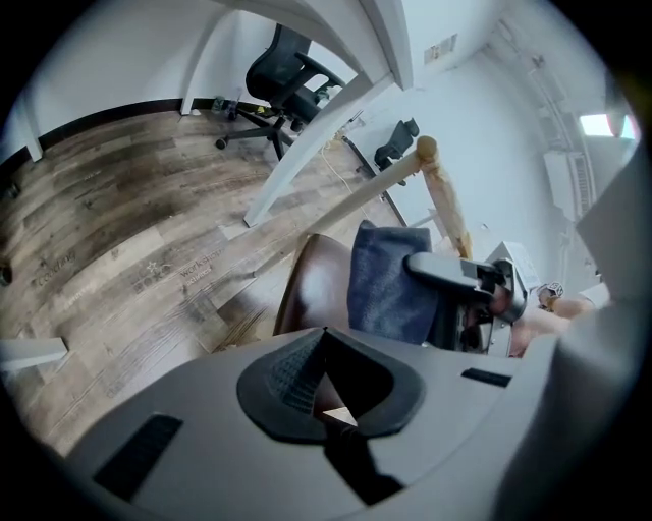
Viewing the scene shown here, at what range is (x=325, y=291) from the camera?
28.6cm

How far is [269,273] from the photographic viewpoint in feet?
2.166

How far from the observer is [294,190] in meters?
0.969

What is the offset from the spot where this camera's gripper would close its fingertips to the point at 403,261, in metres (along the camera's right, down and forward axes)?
(0.077, -0.048, 0.044)

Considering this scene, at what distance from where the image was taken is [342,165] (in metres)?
1.735

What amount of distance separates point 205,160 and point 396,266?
37.32 inches

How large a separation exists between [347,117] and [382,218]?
1846 millimetres

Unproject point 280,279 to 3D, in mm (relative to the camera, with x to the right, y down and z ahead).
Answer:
(-199, 106, 688)

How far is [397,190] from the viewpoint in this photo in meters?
2.365

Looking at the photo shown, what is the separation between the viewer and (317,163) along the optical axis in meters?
1.315

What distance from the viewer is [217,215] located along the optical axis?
57.6 cm

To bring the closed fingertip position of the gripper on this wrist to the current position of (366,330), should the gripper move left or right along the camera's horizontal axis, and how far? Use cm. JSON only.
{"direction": "right", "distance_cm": 3.0}

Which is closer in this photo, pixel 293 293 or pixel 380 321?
pixel 380 321

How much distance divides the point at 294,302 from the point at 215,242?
1.659 ft

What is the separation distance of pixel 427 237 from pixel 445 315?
0.320ft

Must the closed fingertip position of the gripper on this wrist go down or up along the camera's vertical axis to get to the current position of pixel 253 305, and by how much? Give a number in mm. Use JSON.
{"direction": "down", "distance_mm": 143}

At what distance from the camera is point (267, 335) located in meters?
0.555

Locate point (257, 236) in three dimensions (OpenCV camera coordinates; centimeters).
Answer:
(-30.9, -9.2, 67.8)

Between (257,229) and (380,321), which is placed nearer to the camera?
(380,321)

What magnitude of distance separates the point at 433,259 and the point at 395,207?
9.109 feet

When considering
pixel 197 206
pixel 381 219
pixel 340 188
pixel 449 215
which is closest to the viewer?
pixel 449 215

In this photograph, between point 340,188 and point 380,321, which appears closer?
point 380,321

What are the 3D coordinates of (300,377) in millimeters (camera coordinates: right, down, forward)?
(-14, 72, 77)

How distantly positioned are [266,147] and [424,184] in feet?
7.797

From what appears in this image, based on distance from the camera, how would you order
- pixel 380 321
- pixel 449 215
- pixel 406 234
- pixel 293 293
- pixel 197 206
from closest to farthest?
pixel 380 321 → pixel 406 234 → pixel 293 293 → pixel 449 215 → pixel 197 206

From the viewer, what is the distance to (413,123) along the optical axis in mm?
1620

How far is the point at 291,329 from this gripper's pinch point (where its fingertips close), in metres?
0.130
